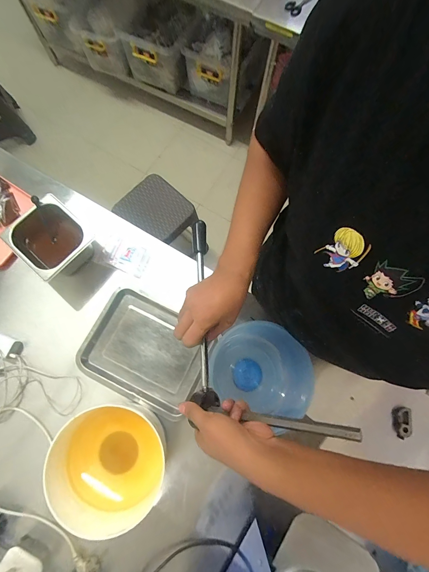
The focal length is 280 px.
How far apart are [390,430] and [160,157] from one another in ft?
5.634

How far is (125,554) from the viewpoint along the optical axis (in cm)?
63.1

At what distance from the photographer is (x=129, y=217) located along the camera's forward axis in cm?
109.7

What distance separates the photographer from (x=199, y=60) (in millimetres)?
1286

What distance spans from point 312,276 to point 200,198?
108.1 centimetres

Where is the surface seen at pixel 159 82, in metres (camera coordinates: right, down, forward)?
(-0.270, -0.996, 1.352)

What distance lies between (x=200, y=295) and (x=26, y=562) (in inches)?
25.57

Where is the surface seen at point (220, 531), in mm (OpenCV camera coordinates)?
(15, 560, 629)

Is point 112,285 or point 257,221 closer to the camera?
point 257,221

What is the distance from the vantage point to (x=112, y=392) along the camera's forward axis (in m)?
0.662

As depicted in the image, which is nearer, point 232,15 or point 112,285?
point 112,285

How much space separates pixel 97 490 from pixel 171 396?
0.737 feet

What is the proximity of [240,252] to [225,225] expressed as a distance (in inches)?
47.91

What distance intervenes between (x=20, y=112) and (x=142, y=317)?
72.47 inches

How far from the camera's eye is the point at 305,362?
1.909 feet

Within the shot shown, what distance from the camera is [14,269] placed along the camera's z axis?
28.88 inches

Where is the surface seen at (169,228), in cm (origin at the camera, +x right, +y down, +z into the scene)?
(-18.4, -23.7, 113.2)

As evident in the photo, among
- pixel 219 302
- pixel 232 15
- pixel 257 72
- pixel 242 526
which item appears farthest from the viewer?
pixel 257 72

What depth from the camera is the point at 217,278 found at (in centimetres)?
42.5

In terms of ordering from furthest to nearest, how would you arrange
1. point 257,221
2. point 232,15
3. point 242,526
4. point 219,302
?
point 232,15, point 242,526, point 257,221, point 219,302

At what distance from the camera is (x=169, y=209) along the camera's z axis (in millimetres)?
1137

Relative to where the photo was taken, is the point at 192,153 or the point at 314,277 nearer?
the point at 314,277

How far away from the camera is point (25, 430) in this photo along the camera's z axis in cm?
95.6
